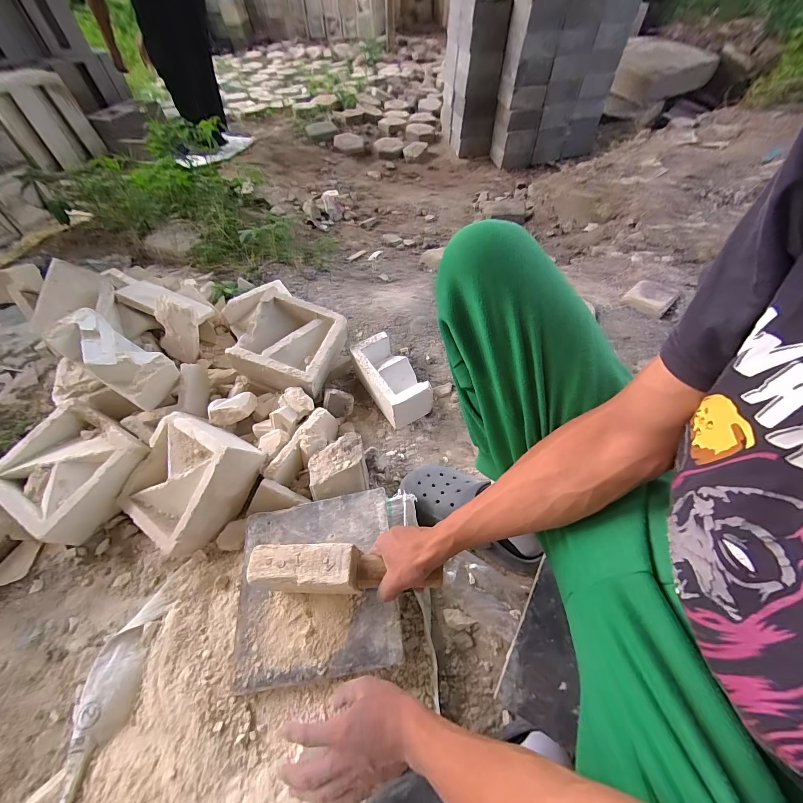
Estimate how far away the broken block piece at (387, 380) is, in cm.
79.1
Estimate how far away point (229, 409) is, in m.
0.693
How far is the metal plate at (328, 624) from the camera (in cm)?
53.4
